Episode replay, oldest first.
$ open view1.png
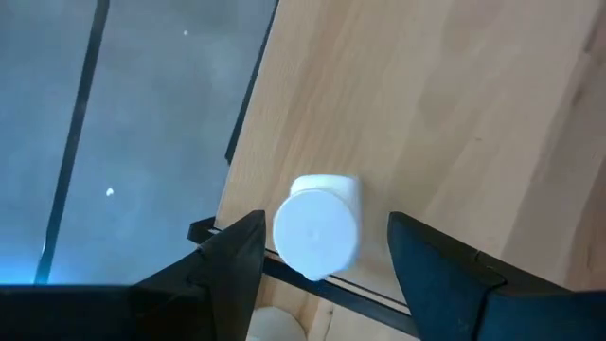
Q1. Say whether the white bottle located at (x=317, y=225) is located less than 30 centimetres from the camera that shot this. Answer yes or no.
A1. Yes.

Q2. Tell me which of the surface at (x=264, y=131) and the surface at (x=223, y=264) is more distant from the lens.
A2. The surface at (x=264, y=131).

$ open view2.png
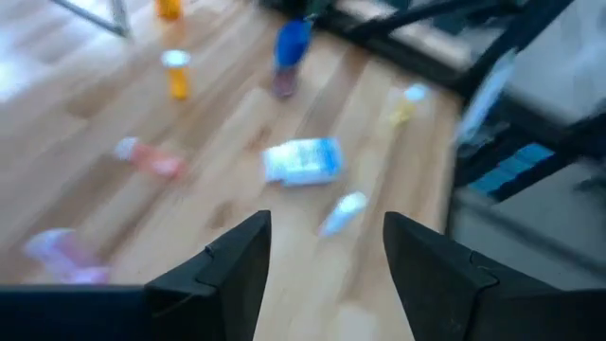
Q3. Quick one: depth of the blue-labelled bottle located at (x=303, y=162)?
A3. Approx. 36.0 centimetres.

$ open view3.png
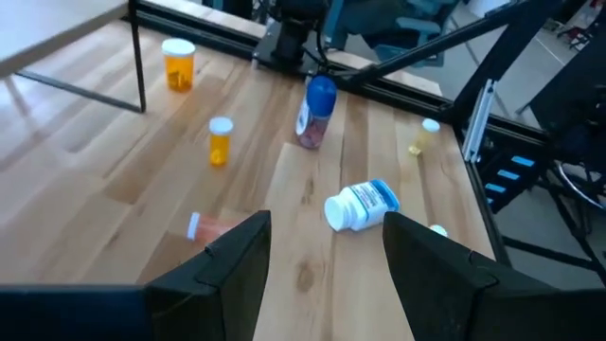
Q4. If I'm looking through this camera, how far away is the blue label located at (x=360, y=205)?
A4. Approx. 36.3 centimetres.

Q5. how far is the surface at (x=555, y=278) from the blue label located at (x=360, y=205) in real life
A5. Approx. 199.6 centimetres.

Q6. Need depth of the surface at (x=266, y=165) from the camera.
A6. Approx. 42.2 centimetres.

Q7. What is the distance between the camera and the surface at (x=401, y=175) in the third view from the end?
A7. Approx. 20.5 centimetres.

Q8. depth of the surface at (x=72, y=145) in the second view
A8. Approx. 34.1 centimetres.

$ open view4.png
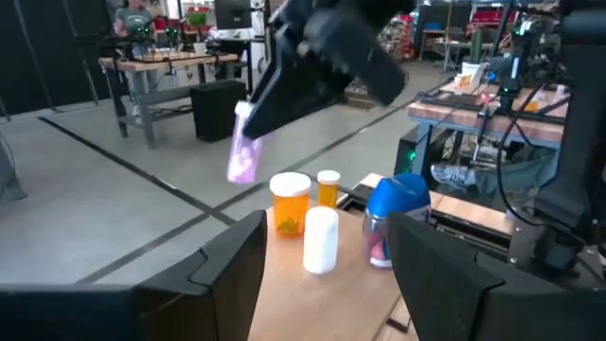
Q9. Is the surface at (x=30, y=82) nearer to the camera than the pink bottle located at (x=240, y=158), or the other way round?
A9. The pink bottle located at (x=240, y=158).

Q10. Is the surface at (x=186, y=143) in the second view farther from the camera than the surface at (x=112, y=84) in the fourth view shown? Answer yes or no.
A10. No.

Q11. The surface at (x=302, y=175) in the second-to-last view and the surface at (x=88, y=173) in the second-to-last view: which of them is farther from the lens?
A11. The surface at (x=302, y=175) in the second-to-last view.

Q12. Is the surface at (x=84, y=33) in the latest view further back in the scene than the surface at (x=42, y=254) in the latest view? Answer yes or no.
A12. Yes.

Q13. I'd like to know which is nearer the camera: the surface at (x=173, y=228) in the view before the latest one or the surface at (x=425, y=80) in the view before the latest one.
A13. The surface at (x=173, y=228) in the view before the latest one.

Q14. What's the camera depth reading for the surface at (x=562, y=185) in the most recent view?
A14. Approx. 45.7 centimetres.

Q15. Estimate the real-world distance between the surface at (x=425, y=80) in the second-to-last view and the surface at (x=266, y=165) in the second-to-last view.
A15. Approx. 53.8 centimetres.

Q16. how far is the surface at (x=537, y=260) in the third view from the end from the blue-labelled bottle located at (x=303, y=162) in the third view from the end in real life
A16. Approx. 187.6 centimetres.

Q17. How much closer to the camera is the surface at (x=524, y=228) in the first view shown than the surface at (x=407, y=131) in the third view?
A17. 25.4 centimetres.

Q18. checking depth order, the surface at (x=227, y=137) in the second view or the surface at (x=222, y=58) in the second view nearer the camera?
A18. The surface at (x=227, y=137) in the second view.

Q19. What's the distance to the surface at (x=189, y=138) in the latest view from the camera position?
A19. Approx. 325.1 centimetres.

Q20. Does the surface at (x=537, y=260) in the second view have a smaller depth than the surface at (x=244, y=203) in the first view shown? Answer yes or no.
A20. No.

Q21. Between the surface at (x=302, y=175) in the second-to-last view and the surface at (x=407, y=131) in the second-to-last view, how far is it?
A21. Approx. 26.1 centimetres.

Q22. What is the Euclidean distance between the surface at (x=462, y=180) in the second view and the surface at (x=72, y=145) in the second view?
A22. Approx. 52.1 centimetres.

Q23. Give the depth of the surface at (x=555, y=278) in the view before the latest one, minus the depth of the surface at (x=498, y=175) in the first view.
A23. 152.7 centimetres.

